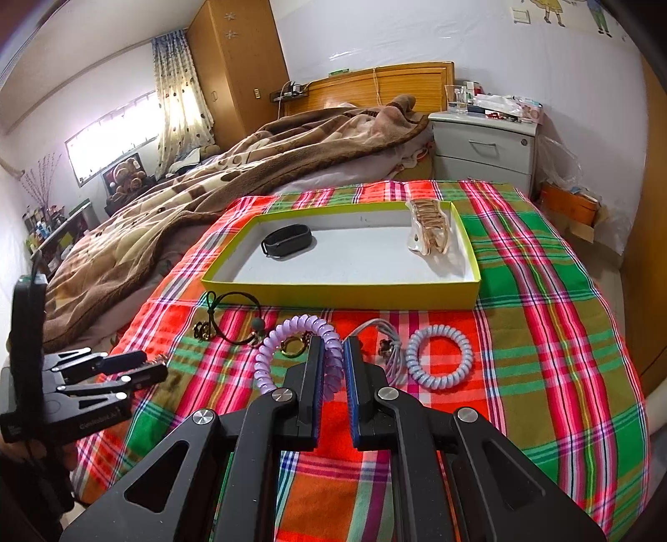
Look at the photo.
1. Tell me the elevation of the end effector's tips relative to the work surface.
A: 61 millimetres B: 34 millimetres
A
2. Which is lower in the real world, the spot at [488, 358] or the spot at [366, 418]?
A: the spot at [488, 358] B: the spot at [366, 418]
A
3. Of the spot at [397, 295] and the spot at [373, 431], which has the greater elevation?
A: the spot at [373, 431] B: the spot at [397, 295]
A
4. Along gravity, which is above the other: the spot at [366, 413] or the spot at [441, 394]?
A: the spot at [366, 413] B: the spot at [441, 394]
A
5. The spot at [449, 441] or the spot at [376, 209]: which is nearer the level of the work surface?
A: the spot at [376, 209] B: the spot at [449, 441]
A
